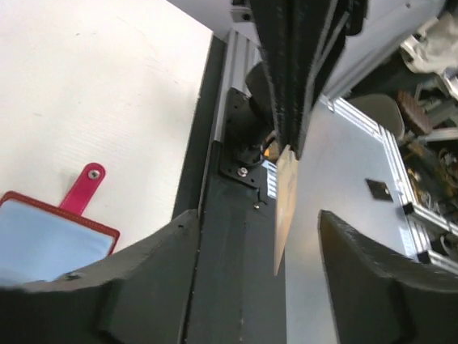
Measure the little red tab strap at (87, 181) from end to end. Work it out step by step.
Real size ≈ 5.3 cm
Opposite edges: (69, 211), (99, 164)
Apparent size = √((99 − 69)² + (211 − 164)²) = 56 px
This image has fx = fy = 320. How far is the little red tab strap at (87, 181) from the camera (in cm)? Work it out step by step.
Depth = focal length × real size ÷ apparent size = 320 × 5.3 ÷ 56 = 30.3 cm
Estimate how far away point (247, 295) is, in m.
0.38
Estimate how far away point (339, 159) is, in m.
0.69
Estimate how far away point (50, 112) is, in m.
0.34
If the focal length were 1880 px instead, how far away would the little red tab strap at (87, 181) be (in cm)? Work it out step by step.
Depth = focal length × real size ÷ apparent size = 1880 × 5.3 ÷ 56 = 177.9 cm
